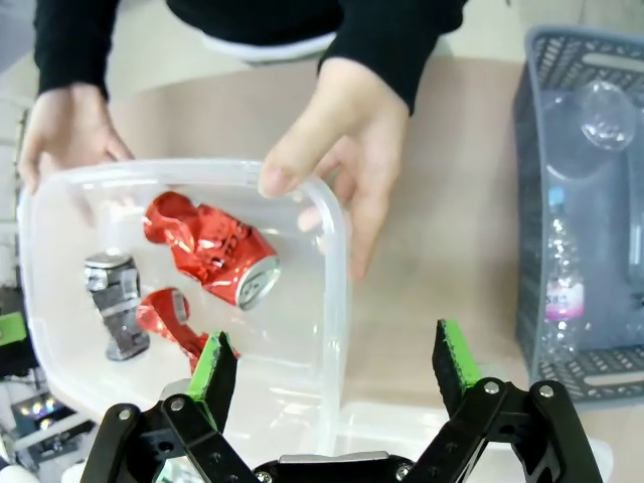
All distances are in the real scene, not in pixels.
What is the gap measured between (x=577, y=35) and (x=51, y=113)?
1.514 ft

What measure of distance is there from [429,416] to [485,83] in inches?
14.99

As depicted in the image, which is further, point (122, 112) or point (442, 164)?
point (122, 112)

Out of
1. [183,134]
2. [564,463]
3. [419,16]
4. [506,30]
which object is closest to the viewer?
[564,463]

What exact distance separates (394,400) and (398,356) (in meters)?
0.057

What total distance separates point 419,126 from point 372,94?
0.641 ft

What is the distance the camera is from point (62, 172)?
0.890 feet

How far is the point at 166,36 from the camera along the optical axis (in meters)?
1.557

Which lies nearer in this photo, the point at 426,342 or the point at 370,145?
the point at 370,145

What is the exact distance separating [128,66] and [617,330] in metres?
2.230

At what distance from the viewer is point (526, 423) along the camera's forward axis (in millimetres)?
90

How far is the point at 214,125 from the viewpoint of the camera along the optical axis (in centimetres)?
44.4

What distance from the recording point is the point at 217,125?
0.442m

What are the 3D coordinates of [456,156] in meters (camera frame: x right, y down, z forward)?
(0.141, -0.097, 0.360)

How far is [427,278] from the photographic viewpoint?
1.237 feet

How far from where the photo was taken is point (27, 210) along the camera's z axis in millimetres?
265

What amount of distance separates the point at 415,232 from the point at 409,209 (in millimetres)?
25

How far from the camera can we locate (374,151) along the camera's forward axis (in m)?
0.210

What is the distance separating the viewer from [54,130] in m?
0.261

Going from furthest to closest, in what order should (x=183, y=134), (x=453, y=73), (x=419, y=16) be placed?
1. (x=183, y=134)
2. (x=453, y=73)
3. (x=419, y=16)

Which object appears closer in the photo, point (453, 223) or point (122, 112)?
point (453, 223)

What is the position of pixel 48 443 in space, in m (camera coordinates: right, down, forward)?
(-1.609, 1.141, 1.482)

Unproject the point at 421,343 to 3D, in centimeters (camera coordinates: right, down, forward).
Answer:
(10.8, 10.4, 38.2)
